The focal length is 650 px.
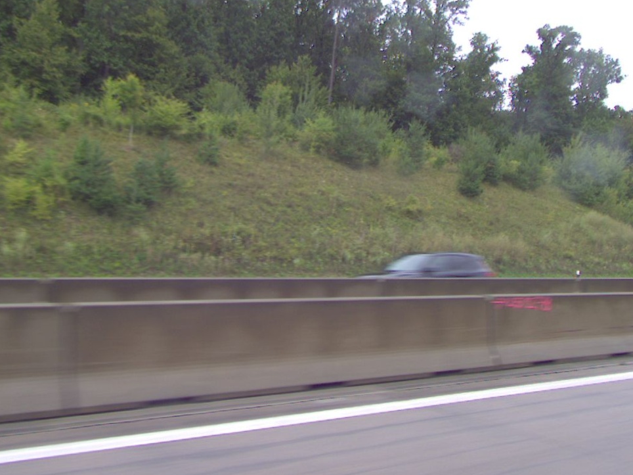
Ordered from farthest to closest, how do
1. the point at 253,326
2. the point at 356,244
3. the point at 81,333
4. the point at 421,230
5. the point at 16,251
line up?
the point at 421,230 → the point at 356,244 → the point at 16,251 → the point at 253,326 → the point at 81,333

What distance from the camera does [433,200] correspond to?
5061 cm

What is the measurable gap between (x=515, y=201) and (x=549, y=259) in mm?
10208

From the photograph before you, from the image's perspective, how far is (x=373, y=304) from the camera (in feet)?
27.3

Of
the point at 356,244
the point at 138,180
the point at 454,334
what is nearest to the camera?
the point at 454,334

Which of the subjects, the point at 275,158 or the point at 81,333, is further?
the point at 275,158

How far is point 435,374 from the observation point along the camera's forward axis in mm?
8566

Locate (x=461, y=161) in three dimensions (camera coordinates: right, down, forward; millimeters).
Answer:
(12048, -6117, 55695)

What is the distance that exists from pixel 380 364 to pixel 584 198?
65282mm

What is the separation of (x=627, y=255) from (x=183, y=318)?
5882 centimetres

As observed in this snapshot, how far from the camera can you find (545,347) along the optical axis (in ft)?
33.3

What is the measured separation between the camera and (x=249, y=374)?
7.12m

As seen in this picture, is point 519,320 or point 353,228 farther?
point 353,228

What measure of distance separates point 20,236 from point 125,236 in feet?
16.3

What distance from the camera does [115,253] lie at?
29.6 metres

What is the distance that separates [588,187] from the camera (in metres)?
68.2

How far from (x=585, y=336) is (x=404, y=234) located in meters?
31.5

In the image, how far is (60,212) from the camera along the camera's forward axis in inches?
1205

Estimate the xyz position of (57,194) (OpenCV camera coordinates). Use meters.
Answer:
(-12.84, -2.03, 31.17)

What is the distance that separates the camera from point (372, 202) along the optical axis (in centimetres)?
4563

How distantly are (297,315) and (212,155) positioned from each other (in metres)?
34.8

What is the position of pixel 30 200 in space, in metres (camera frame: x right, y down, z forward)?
(-13.87, -1.75, 30.39)

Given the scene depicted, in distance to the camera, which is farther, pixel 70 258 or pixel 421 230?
pixel 421 230
